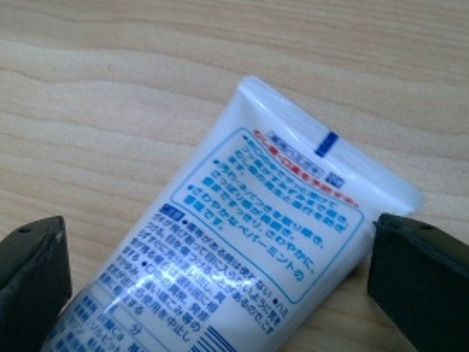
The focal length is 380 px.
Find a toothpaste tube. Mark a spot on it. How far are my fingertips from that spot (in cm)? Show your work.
Where the fingertips would meet: pixel (218, 228), depth ≈ 11.2 cm
Toothpaste tube: pixel (230, 285), depth ≈ 8.8 cm
Forward = object depth − fingertip depth = 8.8 − 11.2 = -2.4 cm
Right of the fingertips ≈ 0.1 cm
Down from the fingertips ≈ 1.2 cm
Straight-line distance = √(forward² + right² + down²) = √((-2.4)² + 0.1² + 1.2²) = 2.7 cm
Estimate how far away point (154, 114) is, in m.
0.127
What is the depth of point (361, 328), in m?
0.102
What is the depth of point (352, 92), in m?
0.120
